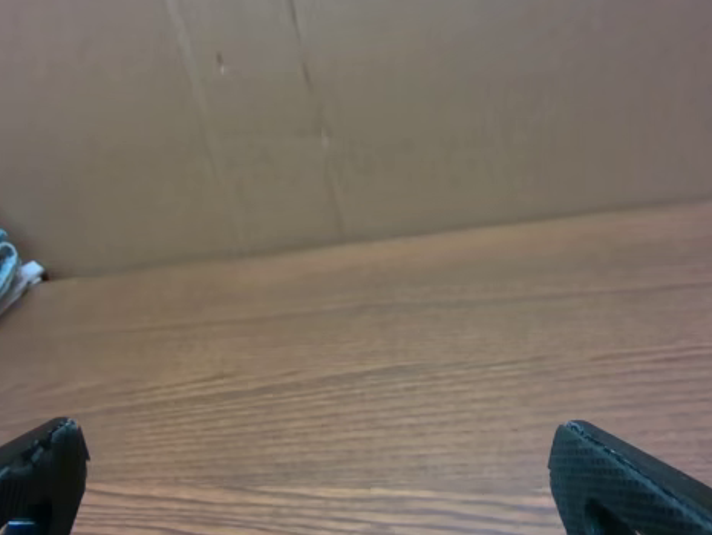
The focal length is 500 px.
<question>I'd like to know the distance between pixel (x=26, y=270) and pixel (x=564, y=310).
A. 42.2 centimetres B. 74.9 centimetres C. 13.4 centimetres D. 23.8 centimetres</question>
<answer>B.</answer>
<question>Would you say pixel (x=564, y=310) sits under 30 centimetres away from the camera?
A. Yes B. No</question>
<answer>B.</answer>
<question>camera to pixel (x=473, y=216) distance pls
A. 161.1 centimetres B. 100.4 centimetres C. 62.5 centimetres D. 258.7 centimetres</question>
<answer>C.</answer>
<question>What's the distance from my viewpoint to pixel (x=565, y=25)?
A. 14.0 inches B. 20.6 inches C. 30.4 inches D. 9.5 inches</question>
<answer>B.</answer>
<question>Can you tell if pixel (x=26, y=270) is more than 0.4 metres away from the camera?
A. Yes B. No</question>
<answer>A.</answer>
